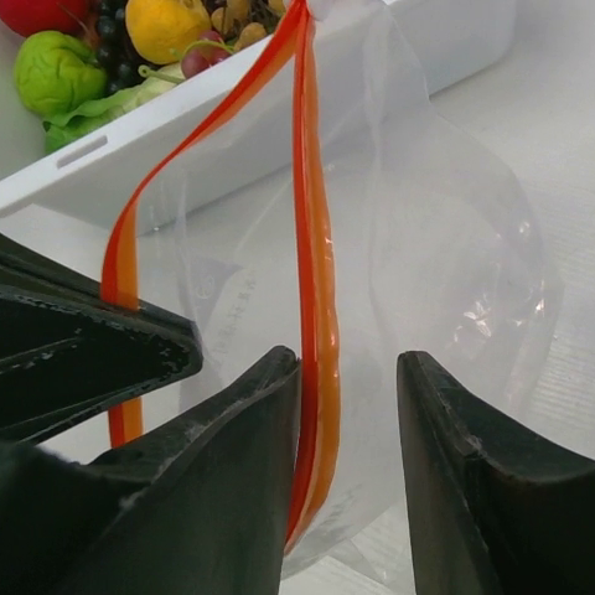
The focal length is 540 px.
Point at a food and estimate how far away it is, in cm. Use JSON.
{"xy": [60, 81], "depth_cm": 41.3}
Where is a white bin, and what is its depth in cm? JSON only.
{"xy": [0, 176], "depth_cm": 37.6}
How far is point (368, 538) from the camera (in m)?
0.365
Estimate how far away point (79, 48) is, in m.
0.430
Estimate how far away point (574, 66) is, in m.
0.403
